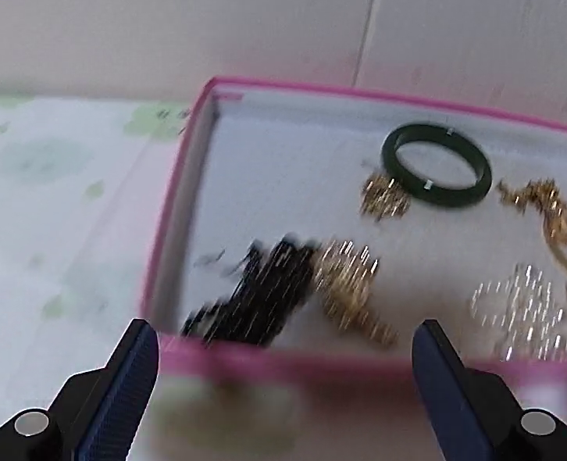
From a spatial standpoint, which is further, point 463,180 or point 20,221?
point 463,180

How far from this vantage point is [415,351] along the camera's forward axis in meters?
0.114

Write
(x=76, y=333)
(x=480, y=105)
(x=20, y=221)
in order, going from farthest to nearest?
(x=480, y=105), (x=20, y=221), (x=76, y=333)

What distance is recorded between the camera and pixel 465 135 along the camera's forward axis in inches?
12.12

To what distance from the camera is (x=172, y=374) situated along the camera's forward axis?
0.183 meters

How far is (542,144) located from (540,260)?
0.108 m

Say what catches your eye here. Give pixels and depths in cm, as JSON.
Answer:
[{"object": "pink tray", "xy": [366, 365], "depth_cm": 16.6}]

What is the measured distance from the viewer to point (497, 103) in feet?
1.029

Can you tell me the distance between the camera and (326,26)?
283mm

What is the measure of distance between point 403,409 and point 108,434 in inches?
5.36

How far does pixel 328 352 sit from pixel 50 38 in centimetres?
27.1

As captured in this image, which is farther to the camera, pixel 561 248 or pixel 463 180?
pixel 463 180

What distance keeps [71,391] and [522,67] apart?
0.326 meters

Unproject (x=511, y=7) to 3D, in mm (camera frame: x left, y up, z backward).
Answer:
(-147, 142, -261)

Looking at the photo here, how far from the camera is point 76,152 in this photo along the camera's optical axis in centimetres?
27.2

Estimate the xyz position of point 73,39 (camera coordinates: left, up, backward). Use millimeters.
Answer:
(144, 129, -288)

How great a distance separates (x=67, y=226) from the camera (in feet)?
0.762

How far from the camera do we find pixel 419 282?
23.1 cm
